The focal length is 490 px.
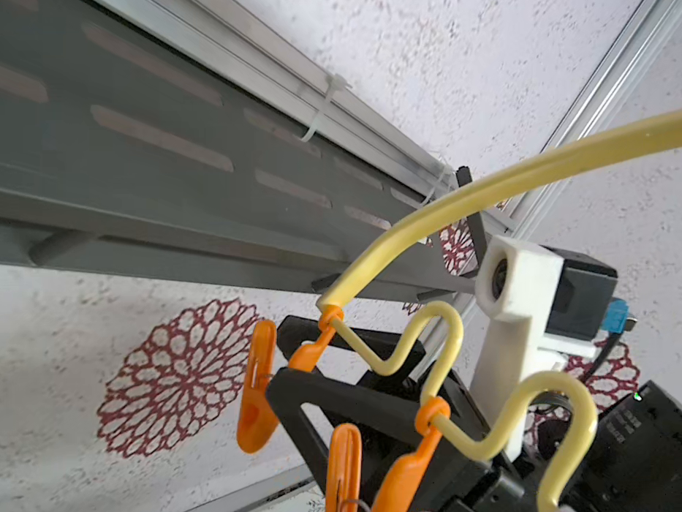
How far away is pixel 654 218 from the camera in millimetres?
678

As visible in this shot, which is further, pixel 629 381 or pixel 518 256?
pixel 629 381

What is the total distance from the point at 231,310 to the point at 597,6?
0.516m

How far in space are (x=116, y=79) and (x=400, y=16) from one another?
0.771 feet

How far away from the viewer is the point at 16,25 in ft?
0.536

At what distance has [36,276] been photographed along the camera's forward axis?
27.0 centimetres

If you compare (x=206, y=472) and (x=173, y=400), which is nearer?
(x=173, y=400)

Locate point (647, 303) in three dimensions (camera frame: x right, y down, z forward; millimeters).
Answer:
(403, 63, 672)

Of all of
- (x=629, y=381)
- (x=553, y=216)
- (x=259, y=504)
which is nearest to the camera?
(x=259, y=504)

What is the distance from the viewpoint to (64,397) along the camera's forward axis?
12.96 inches

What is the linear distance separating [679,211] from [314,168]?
0.572m

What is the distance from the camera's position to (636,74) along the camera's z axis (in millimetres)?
701

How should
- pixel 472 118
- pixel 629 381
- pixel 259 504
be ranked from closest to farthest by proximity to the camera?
pixel 472 118 < pixel 259 504 < pixel 629 381

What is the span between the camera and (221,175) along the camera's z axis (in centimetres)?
23.0

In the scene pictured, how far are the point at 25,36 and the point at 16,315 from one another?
6.65 inches

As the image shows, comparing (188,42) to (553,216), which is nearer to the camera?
(188,42)

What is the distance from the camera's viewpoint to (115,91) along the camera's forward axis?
19.2 cm

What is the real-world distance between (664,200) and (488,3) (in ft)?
1.322

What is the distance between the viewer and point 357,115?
335 millimetres

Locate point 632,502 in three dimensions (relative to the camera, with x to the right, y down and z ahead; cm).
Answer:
(13.9, 11.2, 23.4)

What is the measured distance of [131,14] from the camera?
0.202 m

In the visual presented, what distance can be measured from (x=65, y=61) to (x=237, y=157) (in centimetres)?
8.7

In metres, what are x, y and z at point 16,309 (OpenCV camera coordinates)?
(-0.187, 0.029, 0.270)
